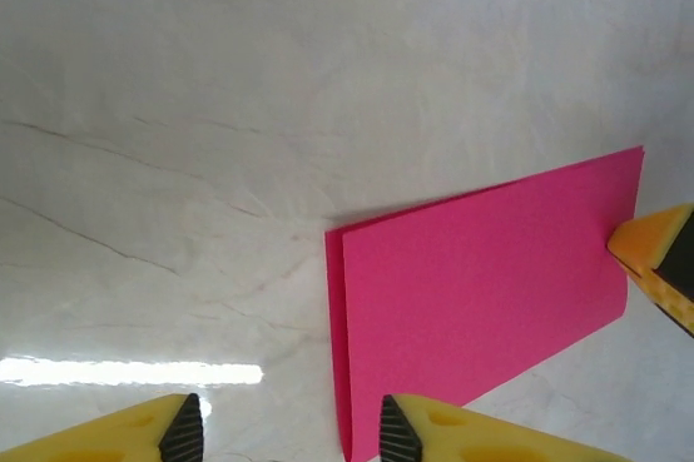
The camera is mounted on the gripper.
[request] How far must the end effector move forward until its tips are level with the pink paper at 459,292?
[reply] It's 100 millimeters.
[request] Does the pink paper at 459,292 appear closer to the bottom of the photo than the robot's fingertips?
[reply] No.
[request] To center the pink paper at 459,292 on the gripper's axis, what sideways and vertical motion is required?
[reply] Move the gripper 69 millimeters to the right and 36 millimeters down.
